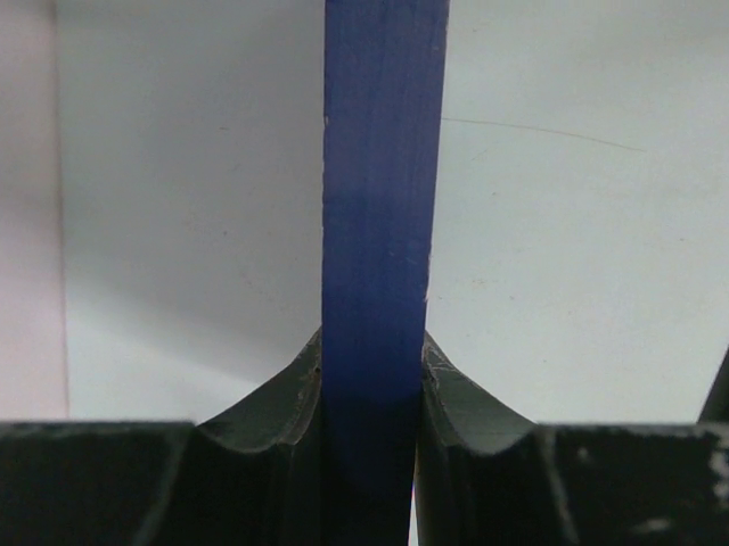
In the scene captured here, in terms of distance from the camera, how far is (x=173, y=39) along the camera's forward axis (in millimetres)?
490

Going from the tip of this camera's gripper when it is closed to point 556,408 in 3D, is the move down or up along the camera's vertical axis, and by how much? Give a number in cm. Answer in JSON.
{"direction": "down", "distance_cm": 9.8}

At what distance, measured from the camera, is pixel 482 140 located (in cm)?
38.9

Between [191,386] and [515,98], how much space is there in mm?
474

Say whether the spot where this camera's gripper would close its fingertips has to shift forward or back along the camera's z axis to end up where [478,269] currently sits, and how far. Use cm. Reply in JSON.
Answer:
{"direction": "forward", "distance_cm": 26.5}

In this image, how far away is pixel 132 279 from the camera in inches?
23.26

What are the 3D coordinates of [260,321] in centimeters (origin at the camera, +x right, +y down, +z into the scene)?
(-11.0, 5.1, 52.2)

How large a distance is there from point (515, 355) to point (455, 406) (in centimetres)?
35.8

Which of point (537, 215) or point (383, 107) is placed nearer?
point (383, 107)

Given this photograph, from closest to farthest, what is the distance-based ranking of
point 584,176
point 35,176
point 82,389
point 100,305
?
point 584,176 → point 35,176 → point 100,305 → point 82,389

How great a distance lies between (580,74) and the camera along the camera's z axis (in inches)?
13.83

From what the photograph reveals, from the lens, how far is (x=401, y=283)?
90mm

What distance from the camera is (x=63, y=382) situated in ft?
2.222

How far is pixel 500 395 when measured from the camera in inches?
17.02

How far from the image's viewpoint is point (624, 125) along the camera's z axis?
347 mm

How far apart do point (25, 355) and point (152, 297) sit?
18.9 cm

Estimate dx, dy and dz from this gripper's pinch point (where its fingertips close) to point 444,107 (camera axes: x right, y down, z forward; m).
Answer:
(0.062, -0.154, 0.246)

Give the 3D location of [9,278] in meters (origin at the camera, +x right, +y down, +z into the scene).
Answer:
(-0.409, 0.006, 0.574)

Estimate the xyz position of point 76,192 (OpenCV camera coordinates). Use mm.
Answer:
(-345, -96, 596)

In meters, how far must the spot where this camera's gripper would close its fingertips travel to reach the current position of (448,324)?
0.298

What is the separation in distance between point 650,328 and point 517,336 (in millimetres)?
102

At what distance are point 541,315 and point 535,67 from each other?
195mm

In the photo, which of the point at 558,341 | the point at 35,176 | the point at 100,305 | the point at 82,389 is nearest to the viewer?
the point at 558,341

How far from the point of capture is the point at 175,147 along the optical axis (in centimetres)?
51.9

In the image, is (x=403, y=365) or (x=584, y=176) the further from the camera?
(x=584, y=176)

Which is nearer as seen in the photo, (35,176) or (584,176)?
(584,176)

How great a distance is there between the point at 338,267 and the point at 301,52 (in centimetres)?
40.2
